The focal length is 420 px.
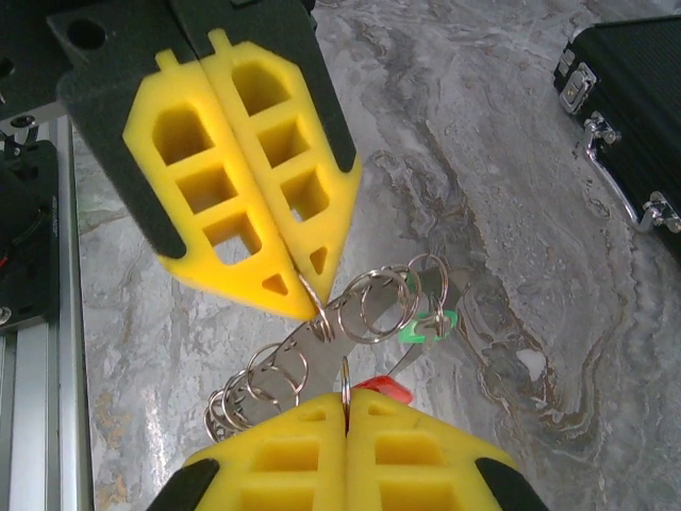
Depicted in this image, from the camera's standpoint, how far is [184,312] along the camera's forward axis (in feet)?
1.021

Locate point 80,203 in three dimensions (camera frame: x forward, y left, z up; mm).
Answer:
(369, 235, 47)

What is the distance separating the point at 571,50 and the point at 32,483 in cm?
54.1

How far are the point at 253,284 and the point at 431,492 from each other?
54 millimetres

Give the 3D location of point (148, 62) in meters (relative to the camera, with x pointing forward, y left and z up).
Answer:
(0.077, 0.036, 0.036)

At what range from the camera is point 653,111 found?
0.319 m

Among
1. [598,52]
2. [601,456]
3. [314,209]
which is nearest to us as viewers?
[314,209]

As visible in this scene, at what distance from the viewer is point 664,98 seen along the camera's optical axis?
32.3 cm

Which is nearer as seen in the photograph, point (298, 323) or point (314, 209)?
point (314, 209)

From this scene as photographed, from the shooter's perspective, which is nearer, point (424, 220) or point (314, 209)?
point (314, 209)

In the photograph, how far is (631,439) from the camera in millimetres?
258

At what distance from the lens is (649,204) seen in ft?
1.025

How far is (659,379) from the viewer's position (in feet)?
0.908

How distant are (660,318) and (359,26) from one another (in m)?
0.444

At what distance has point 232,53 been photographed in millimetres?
83

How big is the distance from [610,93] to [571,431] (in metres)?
0.278

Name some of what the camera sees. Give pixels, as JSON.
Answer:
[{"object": "keyring", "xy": [319, 330]}, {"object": "green key tag", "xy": [426, 328]}]

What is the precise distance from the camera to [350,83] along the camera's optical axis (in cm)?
45.1
